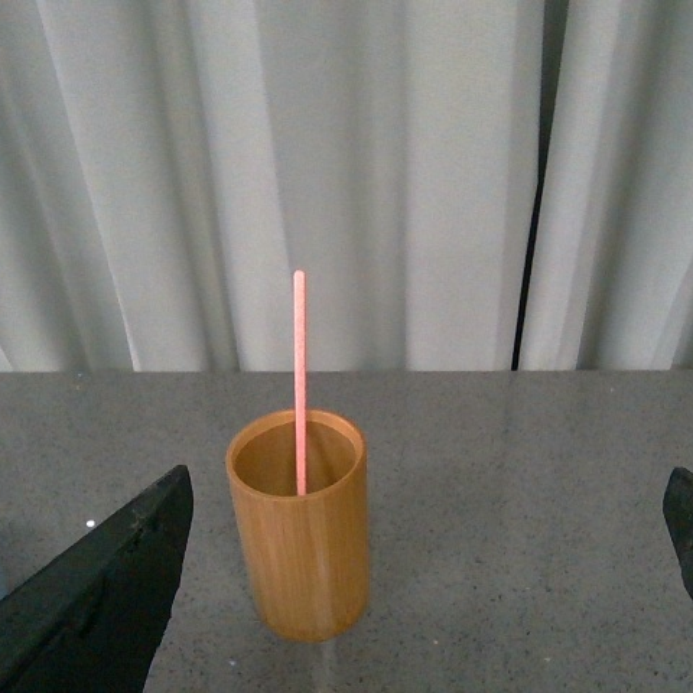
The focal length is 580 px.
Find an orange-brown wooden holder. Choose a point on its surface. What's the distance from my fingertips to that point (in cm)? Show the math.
Where the fingertips would meet: at (415, 482), depth ≈ 10.0 cm
Orange-brown wooden holder: at (303, 542), depth ≈ 31.5 cm
Ahead = object depth - fingertip depth = 31.5 - 10.0 = 21.5 cm
Right of the fingertips ≈ -4.4 cm
Down from the fingertips ≈ 8.1 cm
Distance = sqrt(ahead^2 + right^2 + down^2) = sqrt(21.5^2 + (-4.4)^2 + 8.1^2) = 23.4 cm
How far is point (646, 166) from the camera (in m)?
0.561
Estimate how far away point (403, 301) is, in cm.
64.2
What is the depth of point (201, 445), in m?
0.541
